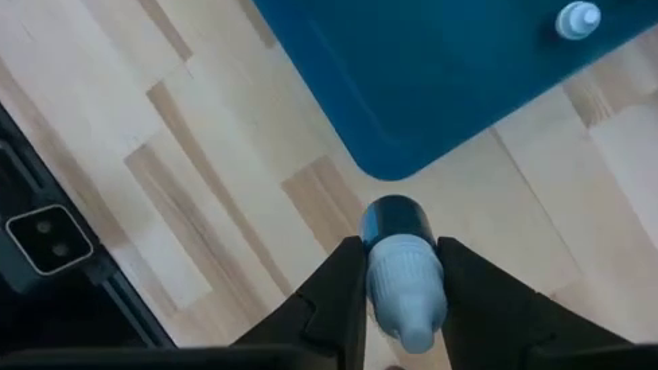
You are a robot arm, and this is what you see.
Query: Distance from camera: which is greater, point 631,32 or point 69,253?
[a] point 631,32
[b] point 69,253
Result: [b]
Query: What is the distance between point 592,191 and point 69,253, measured point to point?
[a] 127.2 centimeters
[b] 65.6 centimeters
[c] 33.8 centimeters
[d] 17.5 centimeters
Result: [c]
Query: Determine whether point 101,147 is located at a distance greater than 14 centimeters from the camera.
[a] No
[b] Yes
Result: [b]
Query: Less than 60 centimeters from the camera: is that where point 246,158 is?
[a] Yes
[b] No
Result: [a]
Query: Point 592,191 — depth?
[a] 17.2 centimeters
[b] 25.1 centimeters
Result: [b]
Query: Find the depth of point 411,237.
[a] 5.2 centimeters
[b] 9.6 centimeters
[c] 2.9 centimeters
[d] 17.6 centimeters
Result: [b]
Query: Compute the depth of point 431,248 in camera coordinates.
[a] 19.6 centimeters
[b] 4.8 centimeters
[c] 9.7 centimeters
Result: [c]
Query: How far apart, point to point, are point 631,32 and point 411,237?
[a] 3.1 centimeters
[b] 9.2 centimeters
[c] 15.9 centimeters
[d] 5.3 centimeters
Result: [c]
